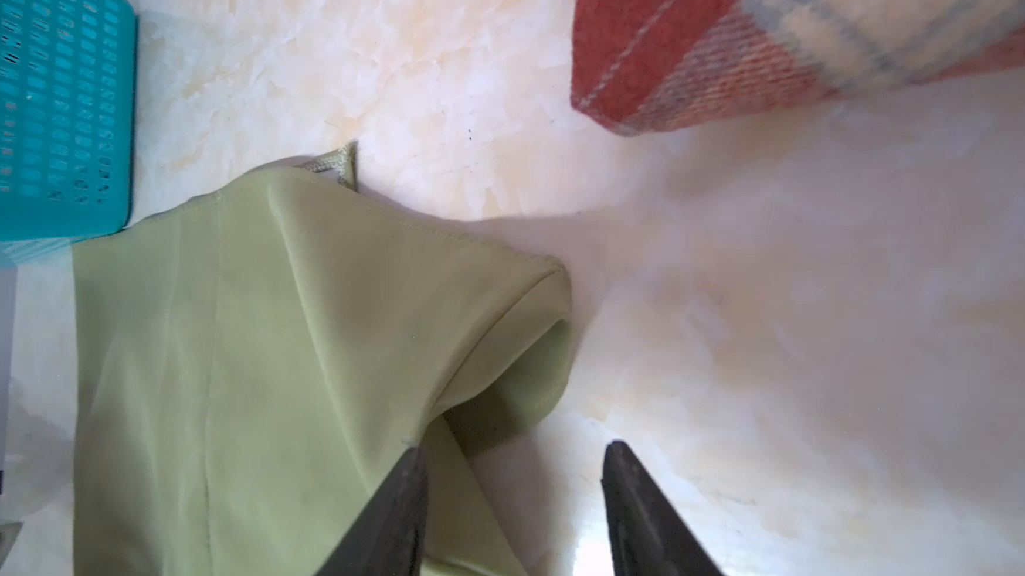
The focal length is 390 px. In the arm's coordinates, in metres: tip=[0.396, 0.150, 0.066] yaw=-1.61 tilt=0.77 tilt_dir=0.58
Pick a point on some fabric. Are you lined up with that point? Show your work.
Fabric: pixel (270, 388)
Where the gripper would land if lowered straight down: (585, 410)
Gap right in the image ≈ -0.170 m
Gap up in the image ≈ -0.006 m (as if seen from straight overhead; perspective puts the point's pixel above the landing spot)
Image right, in the arm's axes = (cos(yaw), sin(yaw)) = (cos(-1.61), sin(-1.61)) = (-0.039, -0.999)
Image up, in the arm's axes = (-sin(yaw), cos(yaw)) = (0.999, -0.039)
Move = gap right × image right + gap up × image up = -0.170 × (-0.039, -0.999) + (-0.006) × (0.999, -0.039) = (0.001, 0.170) m
Goal = tip + move = (0.396, 0.150) + (0.001, 0.170) = (0.397, 0.320) m
Length of the move = √(0.001² + 0.170²) = 0.170 m
Lined up (within 0.02 m)? 0.170 ≥ 0.02, so no
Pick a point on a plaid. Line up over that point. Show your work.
Plaid: pixel (747, 10)
Where the gripper would land if lowered straight down: (585, 410)
Gap right in the image ≈ 0.056 m
Gap up in the image ≈ 0.098 m
Image right, in the arm's axes = (cos(yaw), sin(yaw)) = (cos(-1.61), sin(-1.61)) = (-0.039, -0.999)
Image up, in the arm's axes = (-sin(yaw), cos(yaw)) = (0.999, -0.039)
Move = gap right × image right + gap up × image up = 0.056 × (-0.039, -0.999) + 0.098 × (0.999, -0.039) = (0.096, -0.060) m
Goal = tip + move = (0.396, 0.150) + (0.096, -0.060) = (0.492, 0.090) m
Length of the move = √(0.096² + (-0.060)²) = 0.113 m
Lined up already (within 0.02 m)? 0.113 ≥ 0.02, so no
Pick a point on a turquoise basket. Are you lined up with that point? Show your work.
Turquoise basket: pixel (51, 27)
Where the gripper would land if lowered straight down: (585, 410)
Gap right in the image ≈ -0.382 m
Gap up in the image ≈ 0.226 m
Image right, in the arm's axes = (cos(yaw), sin(yaw)) = (cos(-1.61), sin(-1.61)) = (-0.039, -0.999)
Image up, in the arm's axes = (-sin(yaw), cos(yaw)) = (0.999, -0.039)
Move = gap right × image right + gap up × image up = -0.382 × (-0.039, -0.999) + 0.226 × (0.999, -0.039) = (0.241, 0.373) m
Goal = tip + move = (0.396, 0.150) + (0.241, 0.373) = (0.637, 0.523) m
Length of the move = √(0.241² + 0.373²) = 0.444 m
Lined up (within 0.02 m)? 0.444 ≥ 0.02, so no
